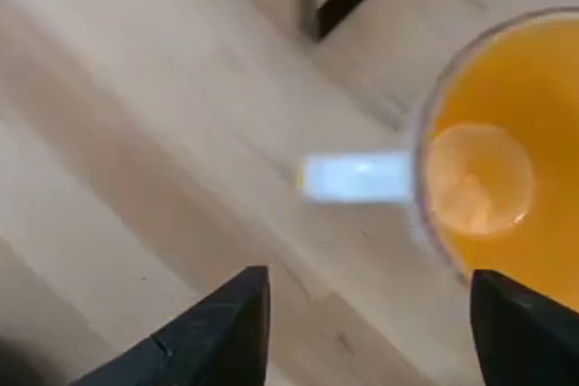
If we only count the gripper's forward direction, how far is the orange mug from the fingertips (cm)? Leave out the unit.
9.5
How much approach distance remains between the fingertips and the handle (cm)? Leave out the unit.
10.7
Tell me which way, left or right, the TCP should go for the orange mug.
right
